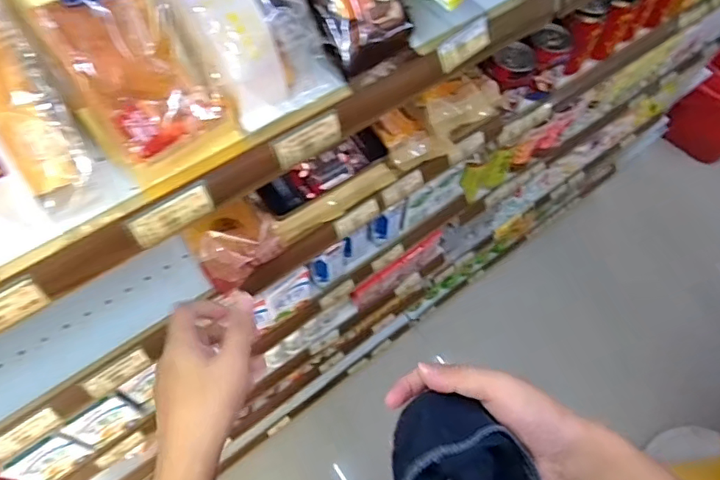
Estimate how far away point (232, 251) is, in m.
0.53
